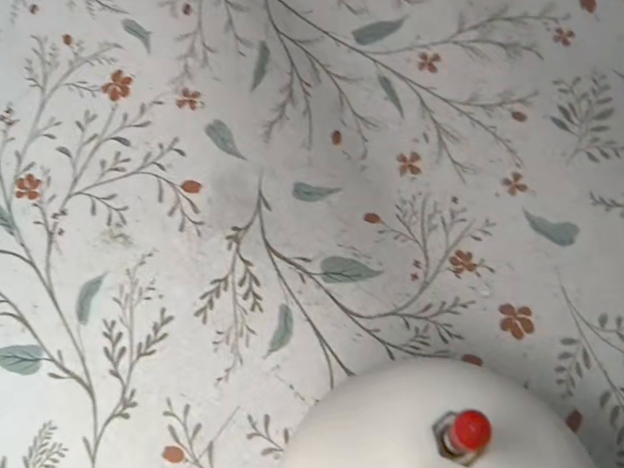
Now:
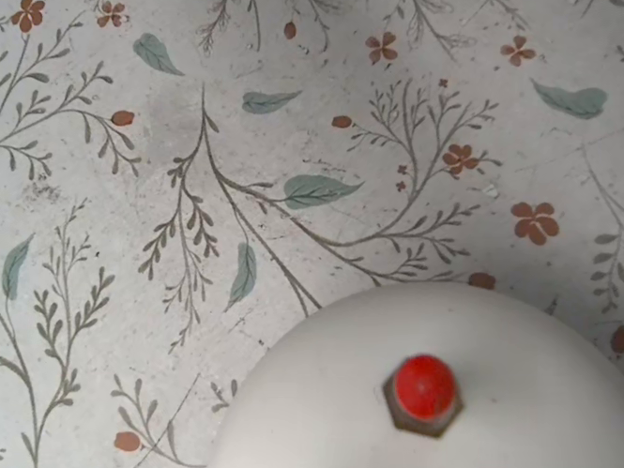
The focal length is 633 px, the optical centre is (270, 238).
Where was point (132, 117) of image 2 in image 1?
[199, 187]
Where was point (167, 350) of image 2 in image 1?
[213, 383]
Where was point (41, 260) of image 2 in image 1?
[112, 294]
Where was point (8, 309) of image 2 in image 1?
[80, 332]
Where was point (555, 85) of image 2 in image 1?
[540, 216]
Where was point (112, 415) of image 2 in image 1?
[162, 431]
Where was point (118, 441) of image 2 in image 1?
[166, 453]
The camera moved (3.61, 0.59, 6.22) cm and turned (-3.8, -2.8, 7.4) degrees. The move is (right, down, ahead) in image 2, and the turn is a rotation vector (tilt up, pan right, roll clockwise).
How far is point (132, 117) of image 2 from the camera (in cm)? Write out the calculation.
Match in image 1: (199, 187)
Lens distortion: small, but non-square pixels can throw off triangulation
Estimated depth ≈ 28.9 cm
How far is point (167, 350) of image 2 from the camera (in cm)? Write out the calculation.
Match in image 1: (213, 383)
Lens distortion: small, but non-square pixels can throw off triangulation
Estimated depth ≈ 25.5 cm
